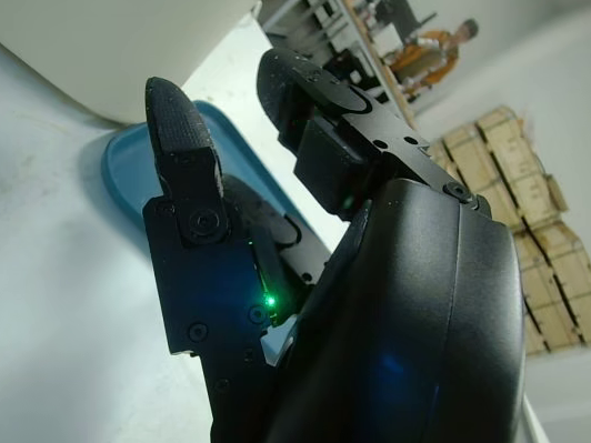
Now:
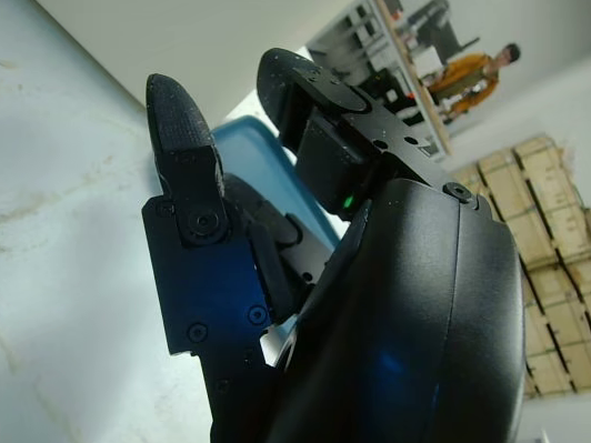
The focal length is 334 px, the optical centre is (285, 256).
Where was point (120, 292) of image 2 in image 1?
[54, 313]
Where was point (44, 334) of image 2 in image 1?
out of view
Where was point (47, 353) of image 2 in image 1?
out of view
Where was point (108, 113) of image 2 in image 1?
[25, 108]
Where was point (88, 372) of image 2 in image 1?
[21, 410]
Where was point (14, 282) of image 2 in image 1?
out of view
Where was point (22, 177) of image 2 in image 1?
out of view
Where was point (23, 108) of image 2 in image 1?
out of view
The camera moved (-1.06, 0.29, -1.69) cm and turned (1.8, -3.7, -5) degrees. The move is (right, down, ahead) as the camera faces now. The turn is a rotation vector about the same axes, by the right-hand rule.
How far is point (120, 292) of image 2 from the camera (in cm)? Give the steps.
Match in image 1: (54, 313)
Lens distortion: small
Corrected for the turn = (54, 313) rotated by (-1.8, 3.7, 5) degrees = (79, 303)
Shift in x = 79 - 120 = -41 px
Pixels from centre = 79 - 285 = -206 px
Depth = (focal length * move right - pixels from centre * move ahead) / shift = (334 * (-1.06) - (-206) * (-1.69)) / (-41) = (-354.04 - 348.14) / (-41) = -702.18 / (-41) = 17.1 cm
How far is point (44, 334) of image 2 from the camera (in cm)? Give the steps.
Match in image 1: out of view, so can't triangulate
Depth by eye: about 14.0 cm
